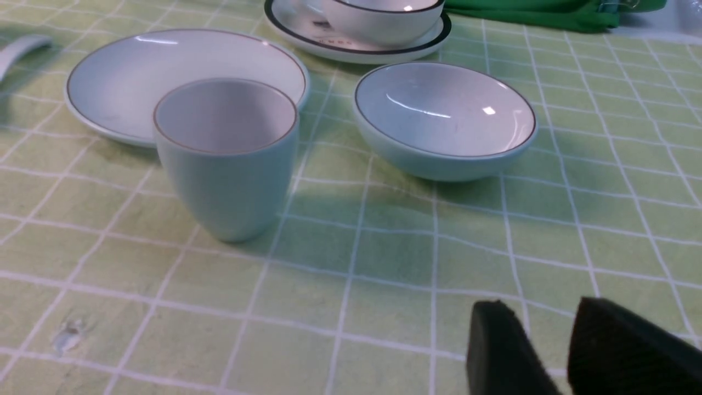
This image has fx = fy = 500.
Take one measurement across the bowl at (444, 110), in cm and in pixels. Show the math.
Real size ≈ 12.1 cm
Edges: (353, 105), (534, 139)
Apparent size = √((534 − 353)² + (139 − 105)²) = 184 px
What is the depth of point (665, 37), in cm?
58.0
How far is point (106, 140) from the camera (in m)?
0.348
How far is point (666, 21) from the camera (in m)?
0.617
